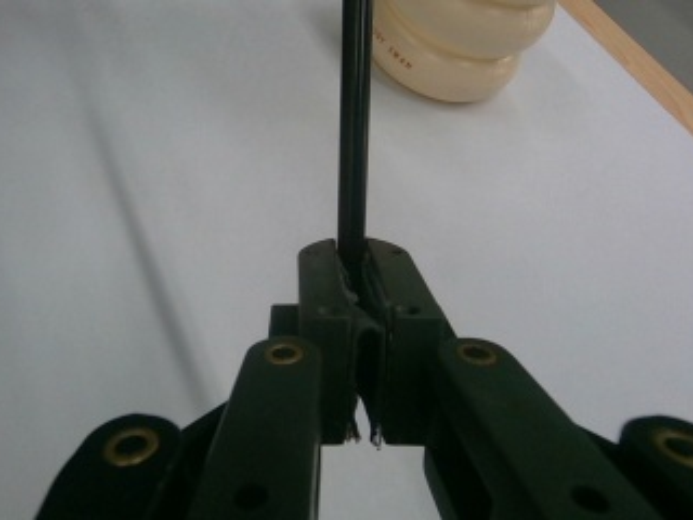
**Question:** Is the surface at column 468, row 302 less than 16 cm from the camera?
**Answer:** no

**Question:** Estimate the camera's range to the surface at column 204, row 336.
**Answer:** 17.9 cm

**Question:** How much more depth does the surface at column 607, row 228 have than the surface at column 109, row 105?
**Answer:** 6.1 cm

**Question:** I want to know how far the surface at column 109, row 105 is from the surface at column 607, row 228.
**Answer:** 27.8 cm

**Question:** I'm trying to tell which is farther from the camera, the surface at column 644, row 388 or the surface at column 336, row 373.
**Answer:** the surface at column 644, row 388

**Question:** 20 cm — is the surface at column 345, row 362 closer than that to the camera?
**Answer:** yes

